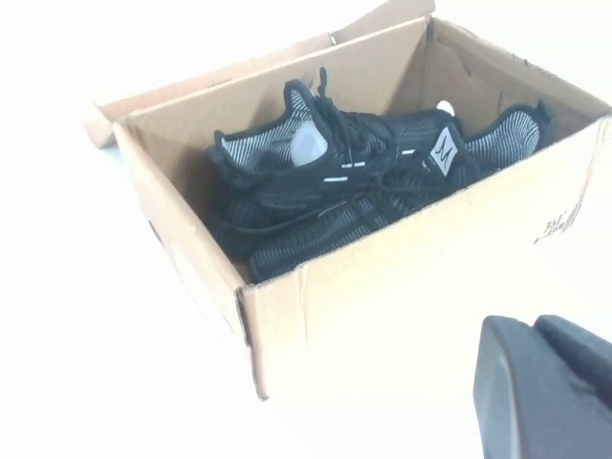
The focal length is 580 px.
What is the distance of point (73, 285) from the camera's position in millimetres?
504

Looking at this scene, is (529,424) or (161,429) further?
(161,429)

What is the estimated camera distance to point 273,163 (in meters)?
0.537

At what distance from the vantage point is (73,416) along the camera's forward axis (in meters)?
0.415

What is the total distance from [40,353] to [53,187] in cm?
21.0

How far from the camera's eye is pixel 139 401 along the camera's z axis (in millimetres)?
421

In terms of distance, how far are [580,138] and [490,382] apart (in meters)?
0.388

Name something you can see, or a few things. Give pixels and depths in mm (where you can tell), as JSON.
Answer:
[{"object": "box", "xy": [382, 287]}, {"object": "shoes", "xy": [354, 182], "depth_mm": 491}]

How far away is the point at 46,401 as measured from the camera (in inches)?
16.71

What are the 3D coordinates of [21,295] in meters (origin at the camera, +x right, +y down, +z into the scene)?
(-0.240, 0.050, 0.498)

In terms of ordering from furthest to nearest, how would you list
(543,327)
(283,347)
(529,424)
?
(283,347) > (543,327) > (529,424)

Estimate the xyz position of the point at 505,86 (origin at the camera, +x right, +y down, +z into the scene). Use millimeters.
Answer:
(180, -134, 516)

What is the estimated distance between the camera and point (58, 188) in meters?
0.598

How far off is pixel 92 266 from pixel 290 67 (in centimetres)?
24.9

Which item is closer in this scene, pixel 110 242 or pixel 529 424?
pixel 529 424

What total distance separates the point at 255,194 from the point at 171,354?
0.467 feet

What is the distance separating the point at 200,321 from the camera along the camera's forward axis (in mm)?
469

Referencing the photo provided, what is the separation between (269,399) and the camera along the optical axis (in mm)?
403
